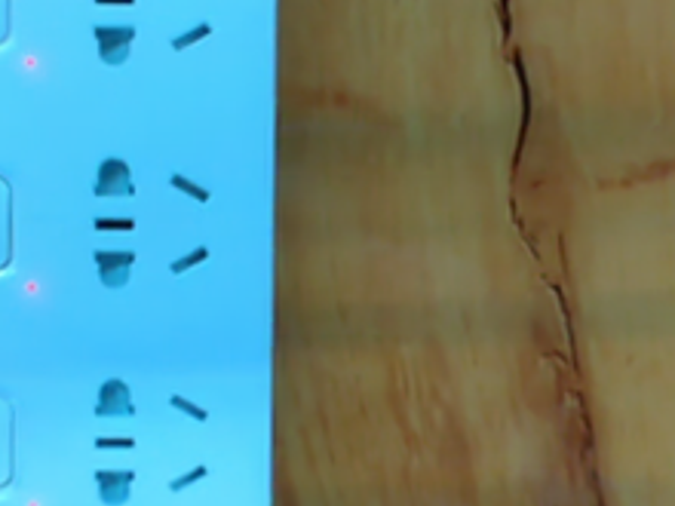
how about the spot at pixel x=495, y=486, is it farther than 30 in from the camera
No
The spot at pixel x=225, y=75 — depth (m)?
The camera is separated from the spot at pixel x=225, y=75 by 0.260 m.
